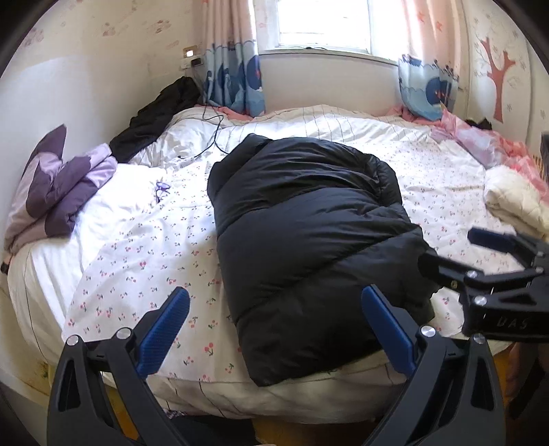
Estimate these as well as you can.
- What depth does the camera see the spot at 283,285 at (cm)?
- 16.4 centimetres
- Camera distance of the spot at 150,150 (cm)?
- 75.6 centimetres
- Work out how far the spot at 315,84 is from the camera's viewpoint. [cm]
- 104.7 centimetres
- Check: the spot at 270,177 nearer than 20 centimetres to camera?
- no
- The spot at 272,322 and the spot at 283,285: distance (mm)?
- 31 millimetres
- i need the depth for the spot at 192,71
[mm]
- 907 millimetres
